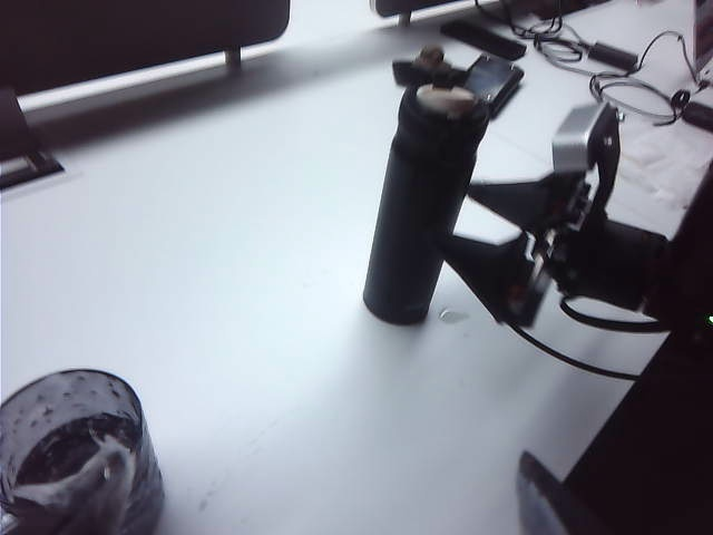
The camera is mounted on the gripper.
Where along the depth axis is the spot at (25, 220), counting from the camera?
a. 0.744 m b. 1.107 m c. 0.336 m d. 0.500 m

d. 0.500 m

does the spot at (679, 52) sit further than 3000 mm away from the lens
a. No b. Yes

a. No

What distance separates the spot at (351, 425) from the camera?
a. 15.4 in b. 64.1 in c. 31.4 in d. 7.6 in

a. 15.4 in

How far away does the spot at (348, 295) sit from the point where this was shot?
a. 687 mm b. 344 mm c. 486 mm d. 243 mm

c. 486 mm

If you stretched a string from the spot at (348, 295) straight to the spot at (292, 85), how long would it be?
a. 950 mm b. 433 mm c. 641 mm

b. 433 mm

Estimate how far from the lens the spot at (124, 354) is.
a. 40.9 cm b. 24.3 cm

a. 40.9 cm

